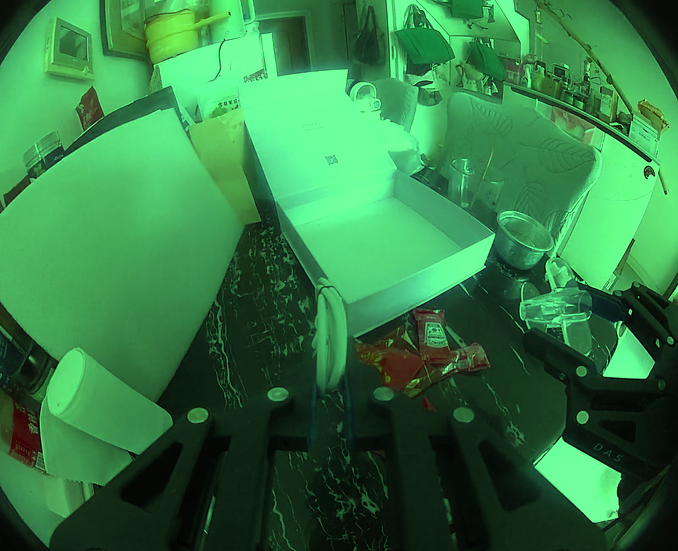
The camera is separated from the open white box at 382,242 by 372 mm.
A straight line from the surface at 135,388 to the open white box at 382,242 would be 364 mm long.
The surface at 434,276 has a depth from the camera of 266 mm.
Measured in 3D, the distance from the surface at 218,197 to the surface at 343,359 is 363 mm.
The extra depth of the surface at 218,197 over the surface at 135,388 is 186 mm.
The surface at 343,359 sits 94 mm from the camera.
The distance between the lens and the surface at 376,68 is 1790 mm.
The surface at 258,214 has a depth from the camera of 423 mm.
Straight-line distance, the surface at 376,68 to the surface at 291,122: 2144 mm.
